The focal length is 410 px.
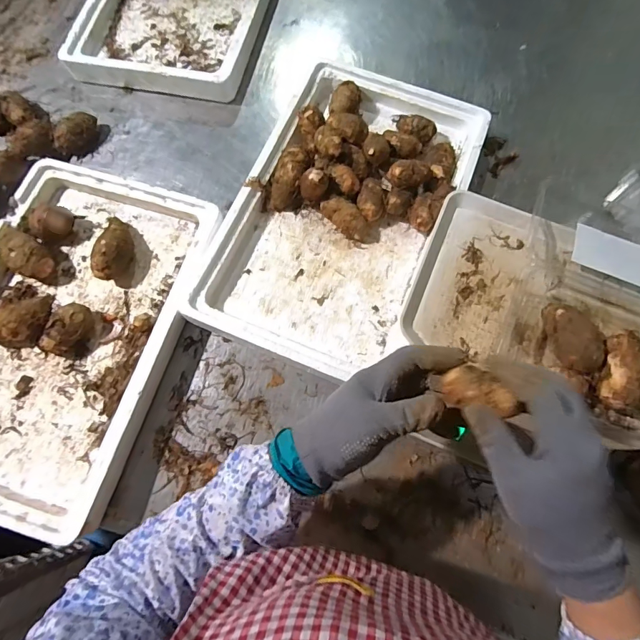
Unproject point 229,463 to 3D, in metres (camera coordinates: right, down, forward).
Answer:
(-0.075, 0.118, 0.352)

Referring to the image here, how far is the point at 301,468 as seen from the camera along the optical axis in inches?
13.03

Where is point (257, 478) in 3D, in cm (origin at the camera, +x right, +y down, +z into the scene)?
(-4.9, 12.4, 33.5)

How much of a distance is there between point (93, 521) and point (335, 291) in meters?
0.394

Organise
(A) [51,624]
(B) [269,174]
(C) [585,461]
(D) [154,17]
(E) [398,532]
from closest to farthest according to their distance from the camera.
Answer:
(C) [585,461]
(A) [51,624]
(E) [398,532]
(B) [269,174]
(D) [154,17]

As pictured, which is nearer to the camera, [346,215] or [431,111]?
[346,215]

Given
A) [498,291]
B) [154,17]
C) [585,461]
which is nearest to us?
[585,461]

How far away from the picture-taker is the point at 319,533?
501 millimetres

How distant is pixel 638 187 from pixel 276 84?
57.6cm

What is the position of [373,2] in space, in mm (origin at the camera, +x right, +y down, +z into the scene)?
(102, -604, 723)

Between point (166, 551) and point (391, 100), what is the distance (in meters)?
0.652

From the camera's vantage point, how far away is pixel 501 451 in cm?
28.7

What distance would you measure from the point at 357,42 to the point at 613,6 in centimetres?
49.4

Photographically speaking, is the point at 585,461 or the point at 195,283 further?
the point at 195,283

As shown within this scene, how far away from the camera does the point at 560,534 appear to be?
10.54 inches

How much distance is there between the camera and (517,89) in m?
0.662

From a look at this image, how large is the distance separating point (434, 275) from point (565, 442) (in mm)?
230

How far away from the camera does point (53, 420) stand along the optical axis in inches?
20.77

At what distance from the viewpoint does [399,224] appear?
0.582 m

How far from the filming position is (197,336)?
1.881 feet

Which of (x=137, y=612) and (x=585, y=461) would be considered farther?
(x=137, y=612)

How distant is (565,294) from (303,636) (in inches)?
16.32

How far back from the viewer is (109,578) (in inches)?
12.99
